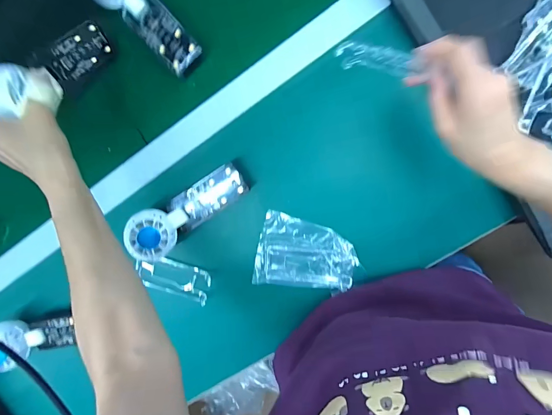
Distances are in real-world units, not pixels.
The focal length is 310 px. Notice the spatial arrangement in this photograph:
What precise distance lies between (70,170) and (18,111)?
0.073 meters

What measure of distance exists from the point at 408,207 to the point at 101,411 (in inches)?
15.98

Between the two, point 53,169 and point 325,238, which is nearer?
point 53,169

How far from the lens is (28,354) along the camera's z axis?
440mm

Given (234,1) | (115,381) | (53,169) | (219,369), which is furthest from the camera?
(219,369)

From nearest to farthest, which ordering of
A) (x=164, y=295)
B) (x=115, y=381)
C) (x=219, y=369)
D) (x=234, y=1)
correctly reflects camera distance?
(x=115, y=381) < (x=234, y=1) < (x=164, y=295) < (x=219, y=369)

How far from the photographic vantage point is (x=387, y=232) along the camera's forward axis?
17.86 inches

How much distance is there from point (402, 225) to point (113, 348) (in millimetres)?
374

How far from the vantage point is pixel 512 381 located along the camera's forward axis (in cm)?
16.0

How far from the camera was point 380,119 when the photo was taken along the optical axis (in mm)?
439

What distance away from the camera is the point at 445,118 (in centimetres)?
29.0

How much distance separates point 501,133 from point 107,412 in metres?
0.381

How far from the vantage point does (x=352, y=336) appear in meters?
0.253

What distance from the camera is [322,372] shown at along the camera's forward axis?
210mm

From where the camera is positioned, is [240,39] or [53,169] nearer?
[53,169]

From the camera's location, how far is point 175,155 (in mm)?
424

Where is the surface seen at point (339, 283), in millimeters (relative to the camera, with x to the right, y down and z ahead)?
(80, 97, 413)

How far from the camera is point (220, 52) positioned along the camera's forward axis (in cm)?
41.7

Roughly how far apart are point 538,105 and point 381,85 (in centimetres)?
16.7

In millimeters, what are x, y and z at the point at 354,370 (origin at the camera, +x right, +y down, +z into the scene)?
(48, 100, 199)

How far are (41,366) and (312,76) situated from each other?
571 mm

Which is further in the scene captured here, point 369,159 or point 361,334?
point 369,159

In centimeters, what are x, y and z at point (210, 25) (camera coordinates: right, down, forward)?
(-8.5, -23.8, 39.9)
